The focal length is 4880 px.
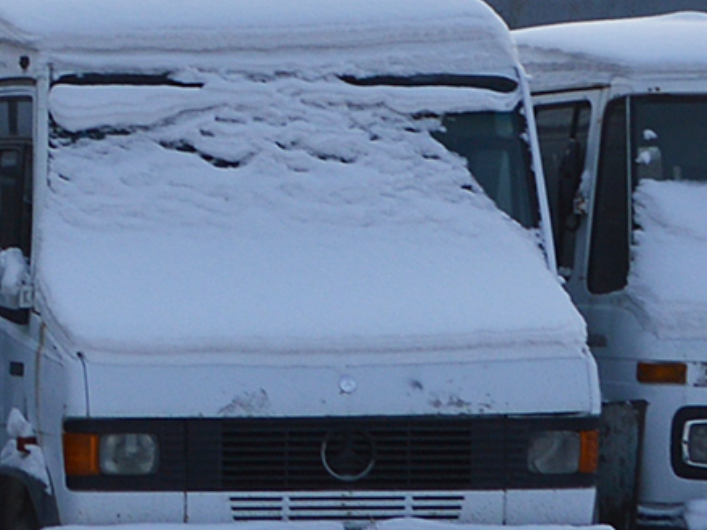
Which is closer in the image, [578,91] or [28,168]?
[28,168]

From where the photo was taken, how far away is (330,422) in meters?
17.1

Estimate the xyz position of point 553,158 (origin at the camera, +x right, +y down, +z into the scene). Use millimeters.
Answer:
(907, -483, 22152)

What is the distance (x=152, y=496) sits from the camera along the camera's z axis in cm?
1679

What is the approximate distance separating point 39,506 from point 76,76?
2.02m

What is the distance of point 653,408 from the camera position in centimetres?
1973

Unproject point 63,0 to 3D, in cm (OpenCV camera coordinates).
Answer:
(-112, -102, 1893)

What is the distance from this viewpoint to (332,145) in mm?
18844

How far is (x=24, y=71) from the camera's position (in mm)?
18535

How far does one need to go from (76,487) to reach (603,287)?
4.47 meters

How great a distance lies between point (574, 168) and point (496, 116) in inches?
81.0

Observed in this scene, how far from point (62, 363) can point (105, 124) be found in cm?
173

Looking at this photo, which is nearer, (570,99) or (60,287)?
(60,287)

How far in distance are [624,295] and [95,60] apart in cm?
297

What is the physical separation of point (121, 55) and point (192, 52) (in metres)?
0.35

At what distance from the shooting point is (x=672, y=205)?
20.7m

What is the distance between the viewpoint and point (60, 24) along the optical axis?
18.5 m

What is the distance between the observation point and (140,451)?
661 inches

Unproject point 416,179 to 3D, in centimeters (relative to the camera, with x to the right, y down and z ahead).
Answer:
(24, -33, 1882)

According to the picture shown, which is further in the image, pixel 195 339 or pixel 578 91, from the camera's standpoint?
pixel 578 91

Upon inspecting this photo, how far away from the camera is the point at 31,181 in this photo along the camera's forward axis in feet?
59.9
